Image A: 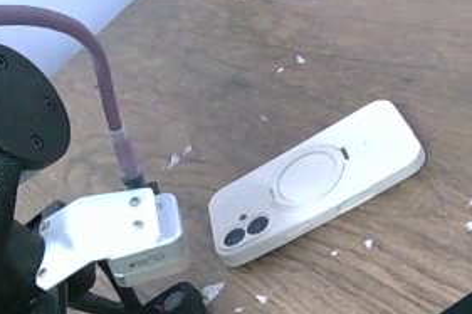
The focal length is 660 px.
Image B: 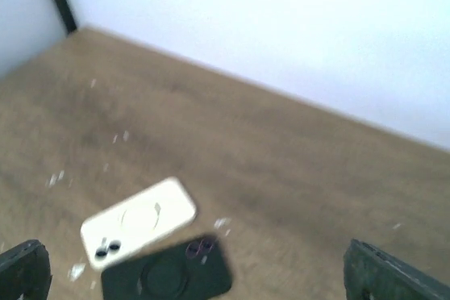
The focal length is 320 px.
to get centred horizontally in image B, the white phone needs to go right.
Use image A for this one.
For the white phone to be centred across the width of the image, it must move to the left.
